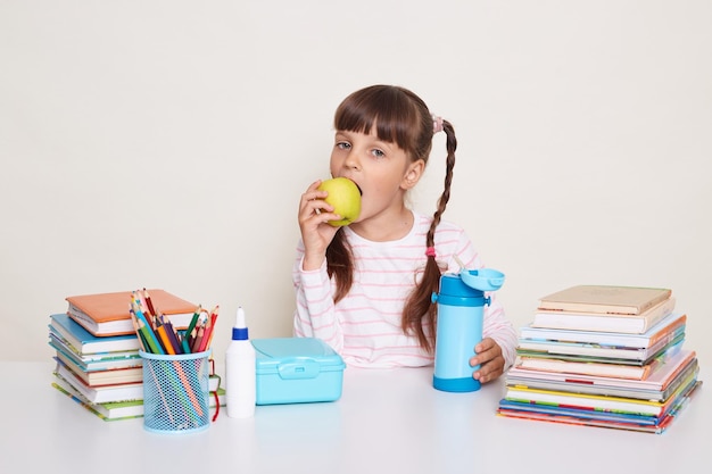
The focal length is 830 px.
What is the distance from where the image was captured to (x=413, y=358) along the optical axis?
1769mm

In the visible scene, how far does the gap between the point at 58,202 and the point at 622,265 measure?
182cm

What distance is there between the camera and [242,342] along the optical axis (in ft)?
4.17

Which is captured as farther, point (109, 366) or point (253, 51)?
point (253, 51)

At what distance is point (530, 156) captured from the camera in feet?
8.75

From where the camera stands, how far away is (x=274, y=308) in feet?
8.86

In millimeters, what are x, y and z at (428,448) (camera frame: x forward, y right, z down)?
(1154, 100, 293)

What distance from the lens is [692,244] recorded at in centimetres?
267

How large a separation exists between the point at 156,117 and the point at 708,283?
6.04ft

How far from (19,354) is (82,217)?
1.62ft

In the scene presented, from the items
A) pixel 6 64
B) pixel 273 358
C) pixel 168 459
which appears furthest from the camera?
pixel 6 64

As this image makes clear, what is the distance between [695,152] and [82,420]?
2088 millimetres

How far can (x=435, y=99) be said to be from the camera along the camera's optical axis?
8.74 feet

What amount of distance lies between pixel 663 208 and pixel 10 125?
208 centimetres

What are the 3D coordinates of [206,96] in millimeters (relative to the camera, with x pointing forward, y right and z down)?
(2643, -474, -447)

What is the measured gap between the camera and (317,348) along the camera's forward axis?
4.63 ft

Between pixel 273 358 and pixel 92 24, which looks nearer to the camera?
pixel 273 358

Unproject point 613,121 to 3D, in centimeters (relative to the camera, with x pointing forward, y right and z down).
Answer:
(265, 82, -37)

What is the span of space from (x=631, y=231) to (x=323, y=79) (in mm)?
1100

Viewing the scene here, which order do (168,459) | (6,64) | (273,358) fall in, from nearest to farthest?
(168,459), (273,358), (6,64)

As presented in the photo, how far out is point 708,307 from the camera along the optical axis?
270 centimetres

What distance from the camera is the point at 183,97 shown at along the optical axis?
2.64 metres

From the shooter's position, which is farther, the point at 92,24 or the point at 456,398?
the point at 92,24
